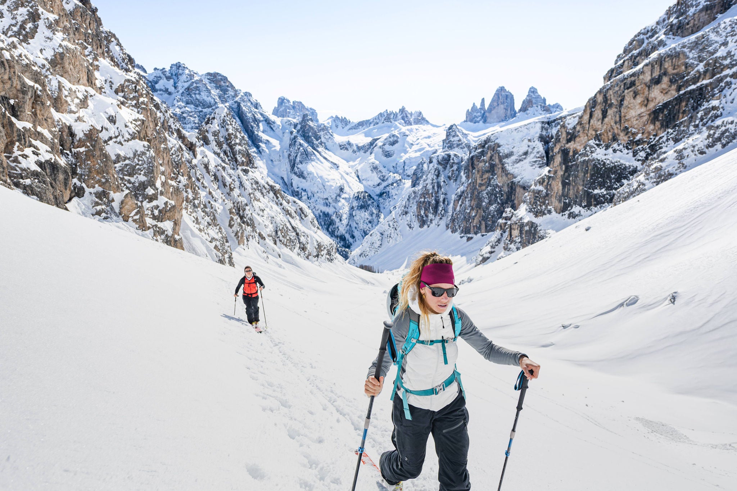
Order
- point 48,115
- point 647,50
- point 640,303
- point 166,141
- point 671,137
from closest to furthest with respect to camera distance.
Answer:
point 640,303 < point 48,115 < point 166,141 < point 671,137 < point 647,50

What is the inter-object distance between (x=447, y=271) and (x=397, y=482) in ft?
8.45

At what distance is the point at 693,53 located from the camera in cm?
6316

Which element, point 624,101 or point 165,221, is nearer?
point 165,221

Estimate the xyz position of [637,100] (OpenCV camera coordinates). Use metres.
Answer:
(53.57, -28.85, 71.75)

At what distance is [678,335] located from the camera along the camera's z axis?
12.3 m

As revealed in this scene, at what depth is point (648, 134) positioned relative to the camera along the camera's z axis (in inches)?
2768

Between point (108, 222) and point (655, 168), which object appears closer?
point (108, 222)

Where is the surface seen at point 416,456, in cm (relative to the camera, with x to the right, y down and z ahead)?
(51, 227, 388)

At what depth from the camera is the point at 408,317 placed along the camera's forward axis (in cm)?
386

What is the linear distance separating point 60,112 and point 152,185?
11044 mm

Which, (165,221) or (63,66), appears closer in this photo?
(63,66)

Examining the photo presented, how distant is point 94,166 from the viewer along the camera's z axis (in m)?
35.6

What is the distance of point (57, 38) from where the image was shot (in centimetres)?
3725

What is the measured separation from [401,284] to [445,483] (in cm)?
215

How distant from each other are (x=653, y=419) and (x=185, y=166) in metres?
68.0

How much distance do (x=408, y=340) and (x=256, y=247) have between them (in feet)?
256

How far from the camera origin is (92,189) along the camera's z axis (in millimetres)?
35344

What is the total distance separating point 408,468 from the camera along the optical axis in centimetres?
393

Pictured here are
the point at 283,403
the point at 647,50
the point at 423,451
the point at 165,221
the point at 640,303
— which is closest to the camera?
the point at 423,451

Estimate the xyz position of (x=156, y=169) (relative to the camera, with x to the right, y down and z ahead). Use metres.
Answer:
(-26.30, -9.44, 44.53)

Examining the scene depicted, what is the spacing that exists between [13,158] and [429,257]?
1368 inches

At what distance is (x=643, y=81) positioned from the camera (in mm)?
70062
